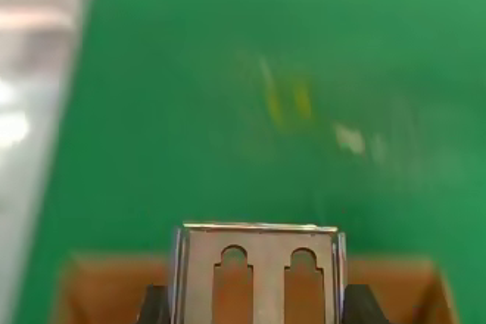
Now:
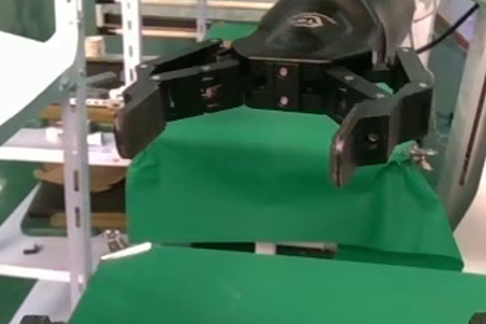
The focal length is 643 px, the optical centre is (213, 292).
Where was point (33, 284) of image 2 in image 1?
out of view
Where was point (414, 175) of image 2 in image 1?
out of view
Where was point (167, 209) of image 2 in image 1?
out of view
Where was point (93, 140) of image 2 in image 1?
out of view
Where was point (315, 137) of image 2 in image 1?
out of view
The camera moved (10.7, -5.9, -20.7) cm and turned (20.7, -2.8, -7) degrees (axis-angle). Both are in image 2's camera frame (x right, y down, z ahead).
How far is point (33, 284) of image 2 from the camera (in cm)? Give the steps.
In image 1: out of view, so can't triangulate
Depth by eye ≈ 229.0 cm
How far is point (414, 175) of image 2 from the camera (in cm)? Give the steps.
In image 1: out of view, so can't triangulate
Depth by eye ≈ 134.9 cm
